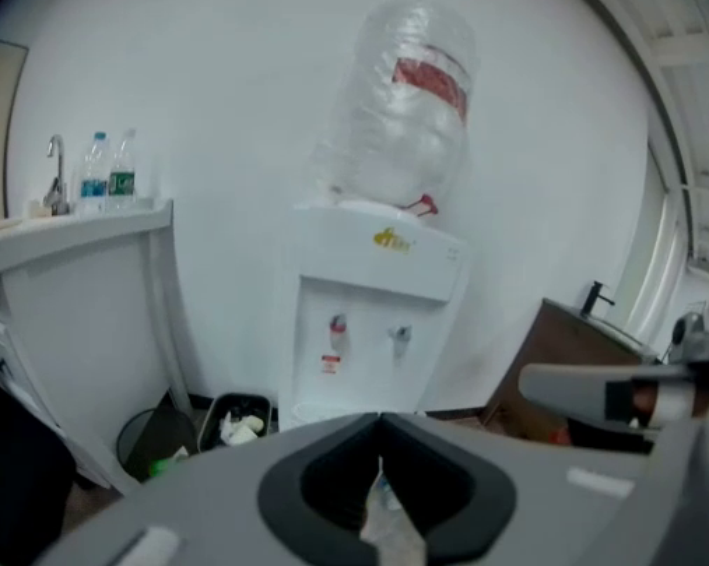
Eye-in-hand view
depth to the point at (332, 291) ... 33 centimetres
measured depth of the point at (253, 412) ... 60 centimetres
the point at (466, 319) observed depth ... 68 centimetres
